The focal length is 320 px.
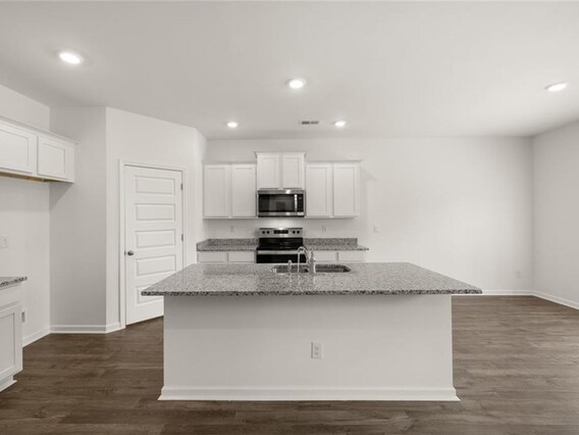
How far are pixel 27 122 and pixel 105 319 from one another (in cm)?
239

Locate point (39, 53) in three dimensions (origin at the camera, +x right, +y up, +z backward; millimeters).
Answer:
(-2023, 1321, -2518)

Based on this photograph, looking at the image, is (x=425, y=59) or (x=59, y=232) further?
(x=59, y=232)

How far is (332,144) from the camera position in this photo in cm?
555

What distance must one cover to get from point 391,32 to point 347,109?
1.70 m

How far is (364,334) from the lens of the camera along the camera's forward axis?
2460 mm

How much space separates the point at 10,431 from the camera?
79.7 inches

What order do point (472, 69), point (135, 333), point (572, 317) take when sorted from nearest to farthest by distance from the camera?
point (472, 69) → point (135, 333) → point (572, 317)

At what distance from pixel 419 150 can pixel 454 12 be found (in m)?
3.65

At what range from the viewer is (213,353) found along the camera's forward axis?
7.95ft

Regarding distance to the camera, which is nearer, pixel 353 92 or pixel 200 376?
pixel 200 376

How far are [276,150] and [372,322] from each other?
3697mm

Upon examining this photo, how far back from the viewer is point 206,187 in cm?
512

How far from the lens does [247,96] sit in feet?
11.6

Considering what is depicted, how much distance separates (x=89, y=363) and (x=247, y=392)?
1.68m

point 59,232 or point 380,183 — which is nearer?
point 59,232

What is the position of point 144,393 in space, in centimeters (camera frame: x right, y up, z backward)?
(-114, -138, -247)

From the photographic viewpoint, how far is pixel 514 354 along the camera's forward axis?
3.24m

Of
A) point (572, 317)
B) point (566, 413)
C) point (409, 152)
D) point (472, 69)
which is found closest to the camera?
point (566, 413)

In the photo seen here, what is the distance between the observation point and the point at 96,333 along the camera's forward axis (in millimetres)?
3740

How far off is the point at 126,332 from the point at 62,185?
1922mm

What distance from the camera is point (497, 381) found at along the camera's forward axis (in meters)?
2.73

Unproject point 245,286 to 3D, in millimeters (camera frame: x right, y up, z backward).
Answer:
(-314, -483, -2243)
